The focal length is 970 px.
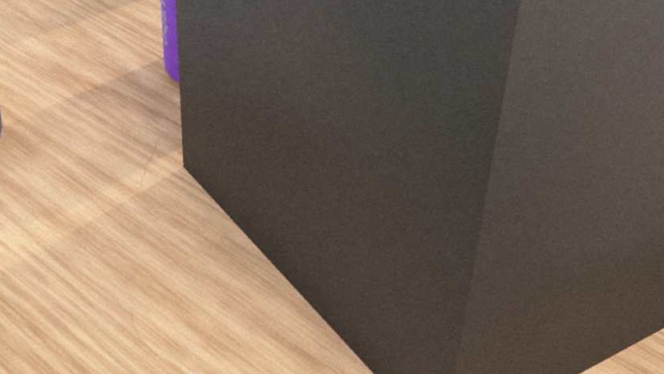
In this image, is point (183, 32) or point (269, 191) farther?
point (183, 32)

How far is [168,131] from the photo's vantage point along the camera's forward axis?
0.50 metres

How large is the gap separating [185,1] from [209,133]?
0.194 feet

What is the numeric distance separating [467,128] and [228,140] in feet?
0.54

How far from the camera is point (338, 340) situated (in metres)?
0.38

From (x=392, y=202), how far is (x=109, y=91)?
25.7 centimetres

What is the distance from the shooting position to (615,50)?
0.908 feet

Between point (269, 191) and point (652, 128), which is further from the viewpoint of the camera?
point (269, 191)

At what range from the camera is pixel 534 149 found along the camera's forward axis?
11.00 inches

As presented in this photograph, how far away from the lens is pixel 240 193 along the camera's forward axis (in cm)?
42.4

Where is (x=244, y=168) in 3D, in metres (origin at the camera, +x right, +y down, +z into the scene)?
(-0.037, -0.008, 0.413)

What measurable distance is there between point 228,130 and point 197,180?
0.182ft

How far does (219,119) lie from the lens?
420 millimetres

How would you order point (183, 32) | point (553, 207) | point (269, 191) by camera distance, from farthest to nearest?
point (183, 32)
point (269, 191)
point (553, 207)

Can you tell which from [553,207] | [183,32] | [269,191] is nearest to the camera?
[553,207]

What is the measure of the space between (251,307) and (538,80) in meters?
0.18

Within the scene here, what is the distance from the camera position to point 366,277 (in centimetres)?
35.1

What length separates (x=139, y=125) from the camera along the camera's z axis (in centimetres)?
50.2

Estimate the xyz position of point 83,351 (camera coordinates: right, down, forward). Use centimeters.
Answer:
(-9.5, 6.3, 37.1)

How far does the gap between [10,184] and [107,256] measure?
0.07m

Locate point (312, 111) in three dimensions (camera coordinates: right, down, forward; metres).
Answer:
(-0.007, -0.027, 0.349)

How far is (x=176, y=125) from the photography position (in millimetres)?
504
